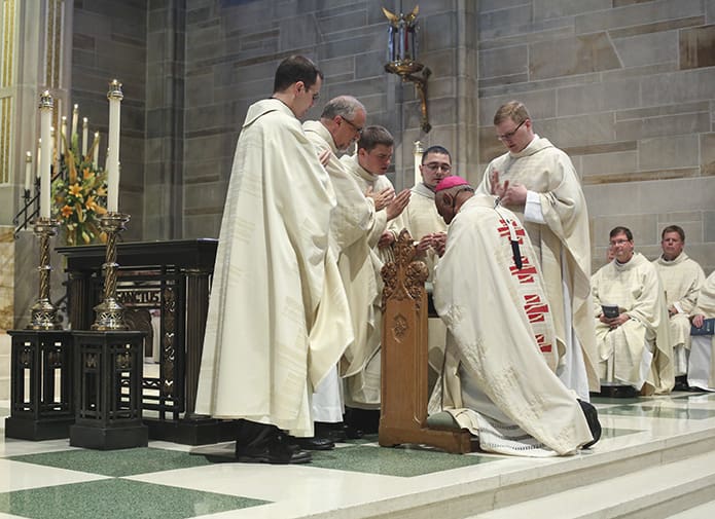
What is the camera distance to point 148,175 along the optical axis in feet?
45.1

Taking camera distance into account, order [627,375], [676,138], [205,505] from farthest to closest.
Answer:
[676,138] > [627,375] > [205,505]

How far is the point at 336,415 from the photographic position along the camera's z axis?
500 centimetres

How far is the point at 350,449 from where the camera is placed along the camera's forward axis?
4836mm

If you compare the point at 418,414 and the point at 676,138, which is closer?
the point at 418,414

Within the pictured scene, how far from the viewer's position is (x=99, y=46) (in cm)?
1339

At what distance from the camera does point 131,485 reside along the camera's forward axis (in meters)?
3.71

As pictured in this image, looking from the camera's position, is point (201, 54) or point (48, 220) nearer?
point (48, 220)

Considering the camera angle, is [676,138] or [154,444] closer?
[154,444]

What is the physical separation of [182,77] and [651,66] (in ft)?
21.5

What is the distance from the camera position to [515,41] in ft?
36.0

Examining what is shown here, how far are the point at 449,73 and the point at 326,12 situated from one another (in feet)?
7.32

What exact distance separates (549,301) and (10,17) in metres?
6.05

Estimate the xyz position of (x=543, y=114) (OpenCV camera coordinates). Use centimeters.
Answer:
(197, -154, 1070)

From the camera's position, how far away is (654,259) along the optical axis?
9984mm

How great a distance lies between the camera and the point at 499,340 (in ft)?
15.1

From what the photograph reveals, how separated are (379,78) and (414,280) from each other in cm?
736

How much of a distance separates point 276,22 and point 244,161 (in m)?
9.08

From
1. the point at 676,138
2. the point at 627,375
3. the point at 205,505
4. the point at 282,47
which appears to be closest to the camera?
the point at 205,505

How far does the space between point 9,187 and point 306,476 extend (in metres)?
5.97

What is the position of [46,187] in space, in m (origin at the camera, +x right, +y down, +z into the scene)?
(-1.56, -0.36, 5.07)

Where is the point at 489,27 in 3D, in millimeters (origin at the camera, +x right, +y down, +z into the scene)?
(1451, -2562, 11133)

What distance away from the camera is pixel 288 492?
140 inches
